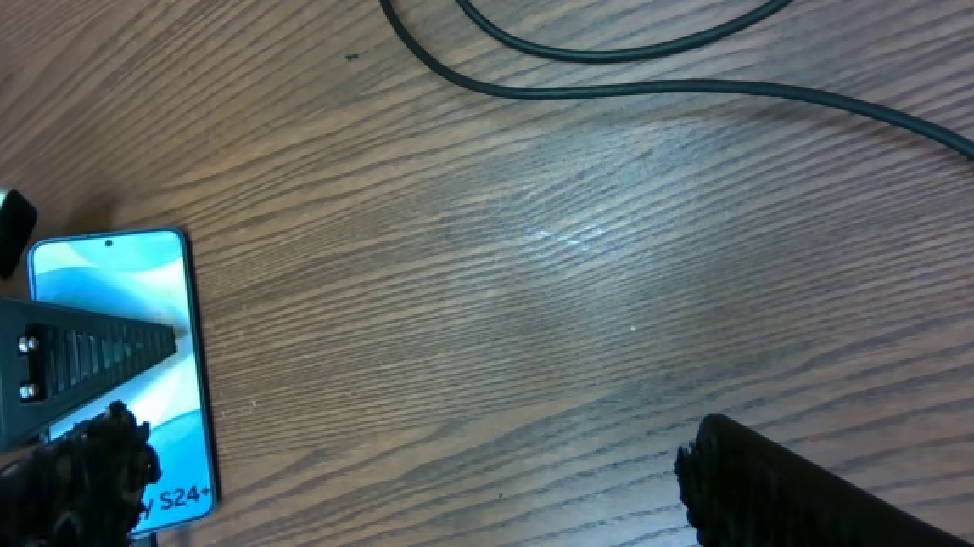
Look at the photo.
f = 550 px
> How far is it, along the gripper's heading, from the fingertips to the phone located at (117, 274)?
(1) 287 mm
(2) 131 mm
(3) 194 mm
3
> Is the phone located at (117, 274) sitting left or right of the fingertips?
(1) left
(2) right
1
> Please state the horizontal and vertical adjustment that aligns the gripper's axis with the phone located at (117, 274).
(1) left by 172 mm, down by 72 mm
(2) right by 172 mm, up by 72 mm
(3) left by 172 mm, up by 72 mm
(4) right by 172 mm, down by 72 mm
1
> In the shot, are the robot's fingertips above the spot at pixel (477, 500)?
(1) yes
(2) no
1
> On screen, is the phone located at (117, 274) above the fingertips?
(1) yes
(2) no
1
